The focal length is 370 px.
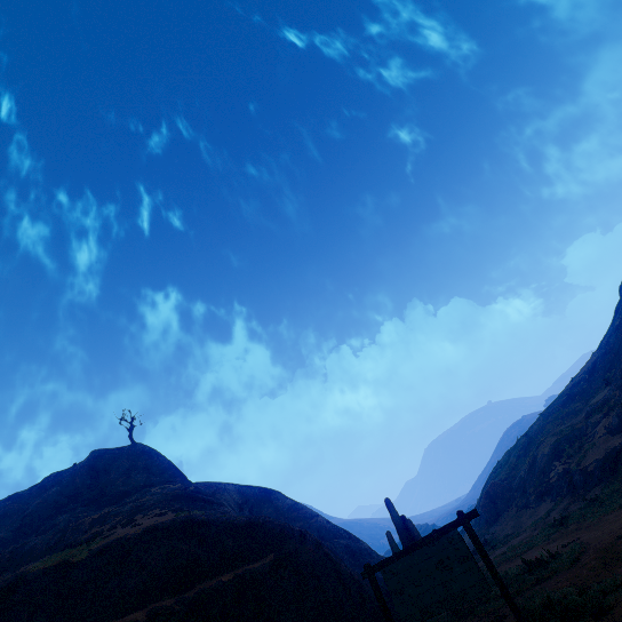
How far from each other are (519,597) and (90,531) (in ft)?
67.9

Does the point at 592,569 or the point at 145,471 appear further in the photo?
the point at 145,471

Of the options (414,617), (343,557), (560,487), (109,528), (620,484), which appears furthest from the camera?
(343,557)

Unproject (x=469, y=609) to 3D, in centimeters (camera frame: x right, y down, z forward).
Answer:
(478, 892, 1112)

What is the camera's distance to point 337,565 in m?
14.4

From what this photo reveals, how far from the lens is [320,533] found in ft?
105

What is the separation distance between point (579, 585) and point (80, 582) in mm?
14612

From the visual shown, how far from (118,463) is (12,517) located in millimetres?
7823

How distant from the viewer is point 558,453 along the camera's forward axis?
94.9ft

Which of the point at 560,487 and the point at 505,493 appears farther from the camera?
the point at 505,493

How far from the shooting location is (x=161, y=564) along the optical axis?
1350 cm

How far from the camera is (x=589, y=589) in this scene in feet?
25.7

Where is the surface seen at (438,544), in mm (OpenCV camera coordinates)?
(2795, 5050, 8037)

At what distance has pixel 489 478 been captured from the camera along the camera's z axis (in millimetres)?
47650

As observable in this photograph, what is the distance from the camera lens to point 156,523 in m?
15.7

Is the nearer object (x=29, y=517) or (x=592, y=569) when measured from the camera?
(x=592, y=569)

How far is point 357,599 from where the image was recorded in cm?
1326

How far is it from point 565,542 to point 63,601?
17166 mm

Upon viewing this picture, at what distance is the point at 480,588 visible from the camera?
732 cm

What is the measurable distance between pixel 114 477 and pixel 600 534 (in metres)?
34.4

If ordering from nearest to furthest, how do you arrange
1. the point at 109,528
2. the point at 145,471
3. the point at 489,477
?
the point at 109,528 → the point at 145,471 → the point at 489,477

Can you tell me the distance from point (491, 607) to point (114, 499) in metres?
28.9

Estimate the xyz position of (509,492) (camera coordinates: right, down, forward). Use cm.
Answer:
(1866, 1685, 3414)
